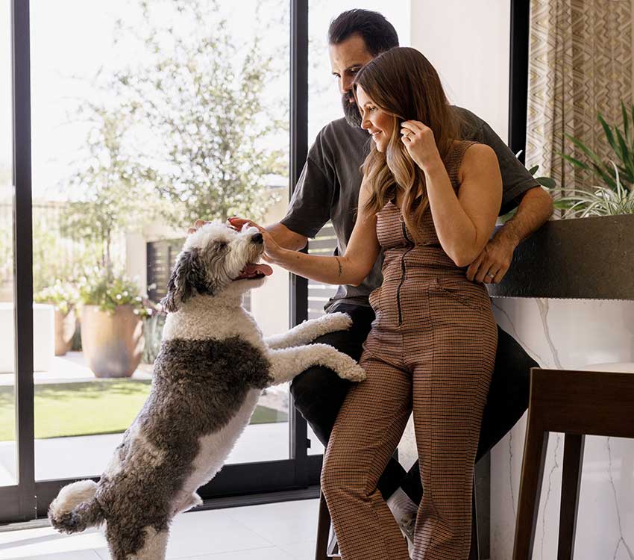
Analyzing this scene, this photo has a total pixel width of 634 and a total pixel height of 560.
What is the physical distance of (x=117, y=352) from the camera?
3346 mm

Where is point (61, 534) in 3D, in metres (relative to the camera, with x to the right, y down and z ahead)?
(-0.99, 0.99, 2.91)

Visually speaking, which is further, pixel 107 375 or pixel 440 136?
pixel 107 375

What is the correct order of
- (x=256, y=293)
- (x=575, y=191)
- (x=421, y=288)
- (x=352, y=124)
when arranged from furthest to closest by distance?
(x=256, y=293), (x=575, y=191), (x=352, y=124), (x=421, y=288)

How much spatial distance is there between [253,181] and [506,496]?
1.86 metres

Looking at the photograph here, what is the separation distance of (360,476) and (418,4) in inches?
109

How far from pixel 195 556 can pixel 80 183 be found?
1627mm

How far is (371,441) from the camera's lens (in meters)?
1.68

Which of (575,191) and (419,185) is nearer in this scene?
(419,185)

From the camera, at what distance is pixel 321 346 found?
1.98 metres

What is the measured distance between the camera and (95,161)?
328 centimetres

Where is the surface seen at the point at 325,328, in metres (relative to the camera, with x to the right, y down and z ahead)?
(0.02, 0.14, 2.15)

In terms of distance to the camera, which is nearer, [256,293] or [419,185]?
[419,185]

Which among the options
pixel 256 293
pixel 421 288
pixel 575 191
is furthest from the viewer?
pixel 256 293

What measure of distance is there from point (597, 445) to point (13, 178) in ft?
7.99

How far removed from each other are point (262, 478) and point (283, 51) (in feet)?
6.68

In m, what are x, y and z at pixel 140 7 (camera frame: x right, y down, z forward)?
(-0.78, -1.21, 3.35)

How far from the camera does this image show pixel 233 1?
3518mm

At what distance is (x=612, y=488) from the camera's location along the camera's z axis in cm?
214

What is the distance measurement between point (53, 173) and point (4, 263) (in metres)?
0.43

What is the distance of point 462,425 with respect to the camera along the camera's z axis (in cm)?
165

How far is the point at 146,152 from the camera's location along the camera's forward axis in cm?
338

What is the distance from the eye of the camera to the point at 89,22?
325 centimetres
